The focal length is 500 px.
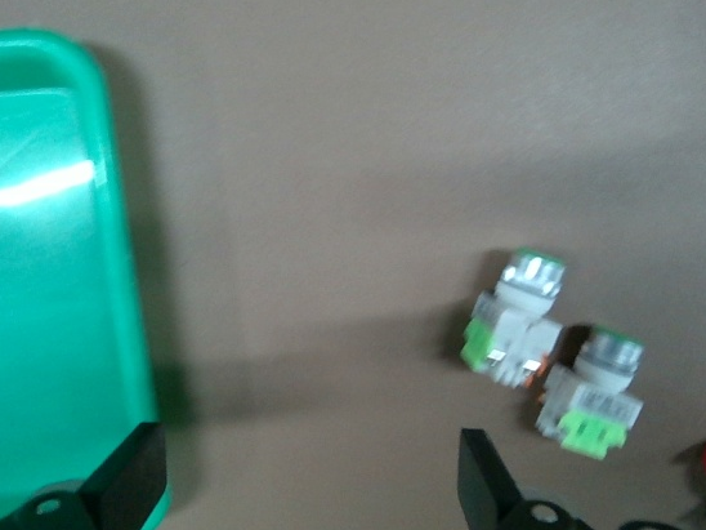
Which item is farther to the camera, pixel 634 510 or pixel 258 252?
pixel 634 510

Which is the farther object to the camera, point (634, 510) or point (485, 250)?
point (634, 510)

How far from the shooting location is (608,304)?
0.274 metres

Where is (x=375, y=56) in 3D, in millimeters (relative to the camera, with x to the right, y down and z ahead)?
(11, -102, 244)

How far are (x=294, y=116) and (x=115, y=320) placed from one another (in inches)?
5.12

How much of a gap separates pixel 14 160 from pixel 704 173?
351 millimetres

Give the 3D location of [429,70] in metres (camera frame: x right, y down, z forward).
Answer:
(0.038, -0.096, 0.246)

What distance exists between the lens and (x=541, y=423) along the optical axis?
10.63 inches

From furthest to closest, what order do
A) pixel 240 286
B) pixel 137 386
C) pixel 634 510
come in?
pixel 634 510 → pixel 240 286 → pixel 137 386

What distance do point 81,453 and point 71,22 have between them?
222 mm

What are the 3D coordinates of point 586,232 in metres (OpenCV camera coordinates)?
(0.124, -0.017, 0.266)

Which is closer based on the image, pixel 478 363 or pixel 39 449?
pixel 478 363

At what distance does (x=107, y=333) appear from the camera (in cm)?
25.7

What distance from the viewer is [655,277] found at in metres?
0.272

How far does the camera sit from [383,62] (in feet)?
0.802

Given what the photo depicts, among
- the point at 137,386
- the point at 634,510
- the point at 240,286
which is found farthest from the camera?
the point at 634,510

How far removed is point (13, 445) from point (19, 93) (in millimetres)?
185

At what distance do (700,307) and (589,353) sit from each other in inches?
2.93

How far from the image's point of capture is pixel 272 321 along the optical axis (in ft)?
0.865

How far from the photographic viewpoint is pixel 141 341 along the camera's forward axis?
236mm

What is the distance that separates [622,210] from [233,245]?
0.205m

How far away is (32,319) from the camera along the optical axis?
0.254 meters

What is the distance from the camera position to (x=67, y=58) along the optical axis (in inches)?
8.25
